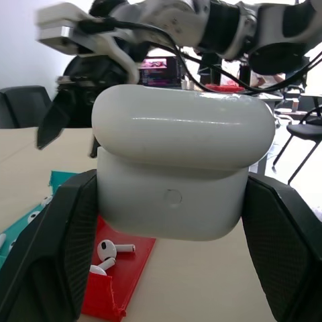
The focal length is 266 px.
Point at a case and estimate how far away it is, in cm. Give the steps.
Position in the image: (180, 168)
Endpoints: (97, 156), (247, 171)
Size in the image = √((247 - 97)² + (171 - 156)²) = 151 px
True size ≈ 4.9 cm
Distance from the camera = focal length · true size / size in the image = 266 · 4.9 / 151 = 8.6 cm
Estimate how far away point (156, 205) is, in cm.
8.6
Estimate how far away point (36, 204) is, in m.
0.328
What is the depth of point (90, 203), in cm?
8.3
